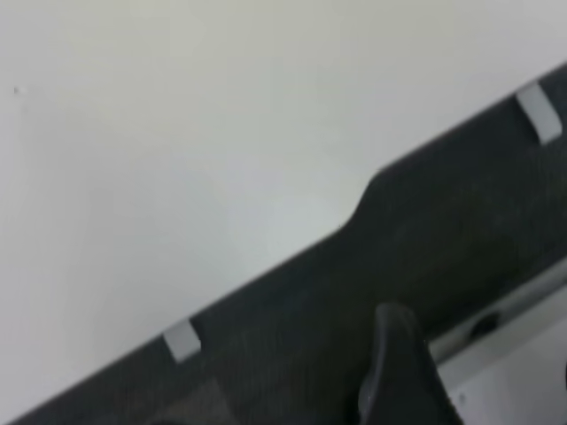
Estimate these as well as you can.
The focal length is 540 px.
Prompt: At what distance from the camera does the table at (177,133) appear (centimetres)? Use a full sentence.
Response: Measured from the camera, the table at (177,133) is 45.6 cm away.

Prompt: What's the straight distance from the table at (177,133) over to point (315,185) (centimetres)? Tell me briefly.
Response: Straight-line distance, the table at (177,133) to point (315,185): 12.4 cm.

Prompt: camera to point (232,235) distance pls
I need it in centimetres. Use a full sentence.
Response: The distance between the lens and point (232,235) is 44.3 cm.

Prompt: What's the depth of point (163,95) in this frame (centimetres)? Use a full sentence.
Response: From where the picture was taken, point (163,95) is about 46.1 cm away.

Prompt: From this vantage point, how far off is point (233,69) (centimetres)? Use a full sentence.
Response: Point (233,69) has a depth from the camera of 46.7 cm.

